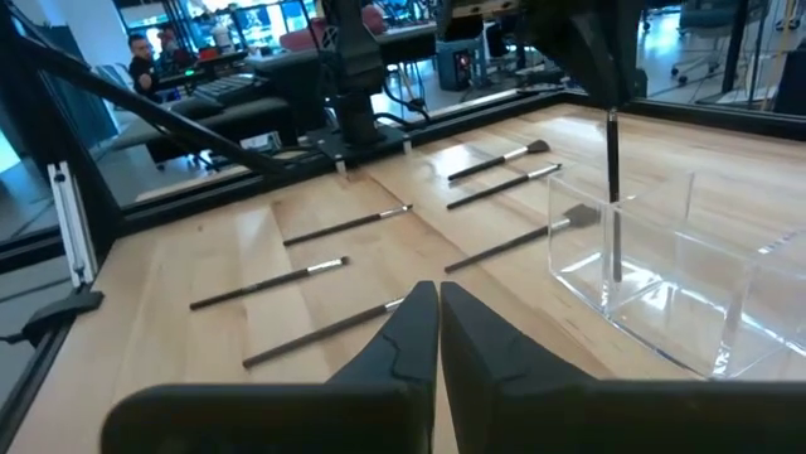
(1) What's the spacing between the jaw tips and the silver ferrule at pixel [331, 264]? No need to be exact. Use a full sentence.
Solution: From the end effector fingertips to the silver ferrule at pixel [331, 264] it is 273 mm.
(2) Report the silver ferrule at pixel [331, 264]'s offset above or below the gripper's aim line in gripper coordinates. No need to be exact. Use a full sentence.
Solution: In the gripper's own frame, the vertical correction needed to align with the silver ferrule at pixel [331, 264] is 104 mm down.
